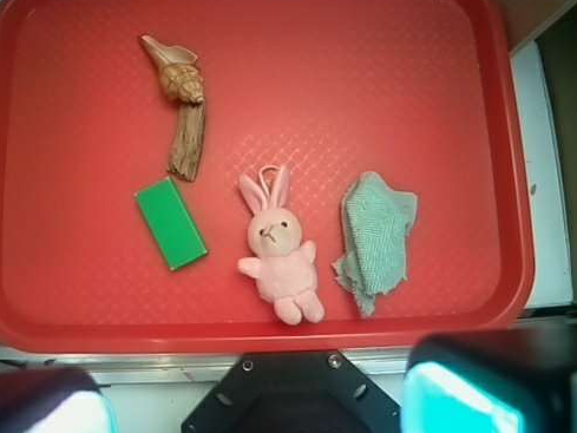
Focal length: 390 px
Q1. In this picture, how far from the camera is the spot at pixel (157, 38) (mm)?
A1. 294 mm

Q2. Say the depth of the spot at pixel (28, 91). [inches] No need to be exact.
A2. 11 in

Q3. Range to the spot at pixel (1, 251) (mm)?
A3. 264 mm

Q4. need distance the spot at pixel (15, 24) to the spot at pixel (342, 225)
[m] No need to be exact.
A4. 0.30 m

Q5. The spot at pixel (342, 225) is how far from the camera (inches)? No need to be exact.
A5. 11 in

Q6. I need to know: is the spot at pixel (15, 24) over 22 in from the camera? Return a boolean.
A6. False

